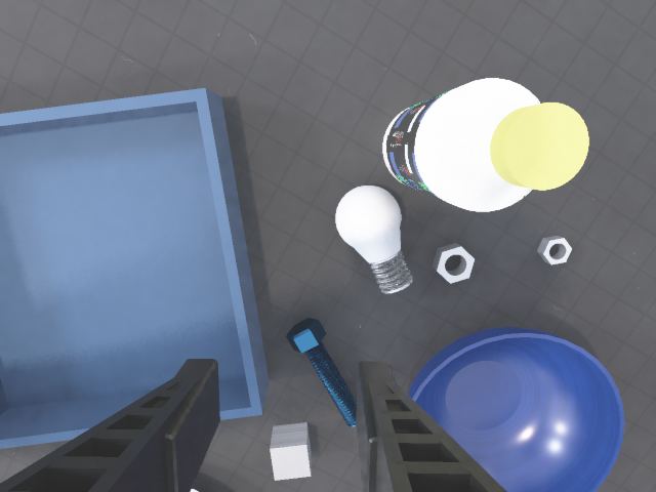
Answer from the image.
* **the bottle at (472, 145) from gripper fingertips (mm):** 122
* **jaw tip to the bowl at (526, 408) distance (mm):** 318
* **the tray at (120, 262) lateral offset from the gripper axis (mm; use signs: + is right):** -147
* **the nut at (561, 252) side relative to gripper (left/right):** right
* **the bulb at (375, 234) lateral side vs the fingertips:** right
* **the bulb at (375, 234) camera range (mm):** 296
* **the bolt at (324, 365) left-right offset from the gripper axis (mm; count right as positive):** +7
